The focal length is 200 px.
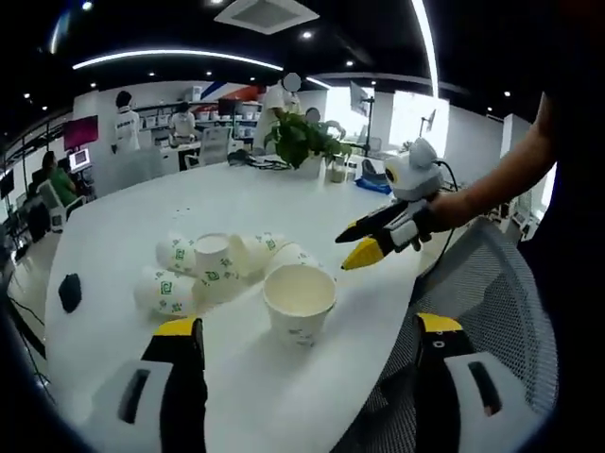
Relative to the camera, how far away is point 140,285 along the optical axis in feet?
0.59

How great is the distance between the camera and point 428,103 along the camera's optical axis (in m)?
3.87

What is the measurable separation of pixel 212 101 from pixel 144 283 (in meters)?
5.66

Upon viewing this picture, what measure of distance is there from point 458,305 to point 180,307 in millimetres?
398

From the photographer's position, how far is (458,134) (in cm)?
374.4

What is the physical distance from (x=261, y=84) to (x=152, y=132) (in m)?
3.59

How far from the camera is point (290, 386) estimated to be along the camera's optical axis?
6.51 inches

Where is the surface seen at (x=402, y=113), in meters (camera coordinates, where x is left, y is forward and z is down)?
(-2.597, 4.373, -3.084)

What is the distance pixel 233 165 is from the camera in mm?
1099

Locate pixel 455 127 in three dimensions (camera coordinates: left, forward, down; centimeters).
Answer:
(-396.5, 376.1, -264.8)

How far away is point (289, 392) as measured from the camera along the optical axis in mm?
159

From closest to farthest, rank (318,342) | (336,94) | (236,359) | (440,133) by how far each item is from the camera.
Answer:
(236,359)
(318,342)
(440,133)
(336,94)

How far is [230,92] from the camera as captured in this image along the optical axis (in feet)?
14.84

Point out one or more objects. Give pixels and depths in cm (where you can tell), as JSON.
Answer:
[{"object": "grey mesh chair", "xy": [492, 311]}, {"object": "round white table", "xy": [245, 203], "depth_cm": 60.0}, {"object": "potted plant", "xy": [301, 138], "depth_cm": 77.0}]

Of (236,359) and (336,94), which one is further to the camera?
(336,94)

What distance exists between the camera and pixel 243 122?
4.45m

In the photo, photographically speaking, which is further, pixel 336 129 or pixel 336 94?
pixel 336 94

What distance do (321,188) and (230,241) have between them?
0.58m
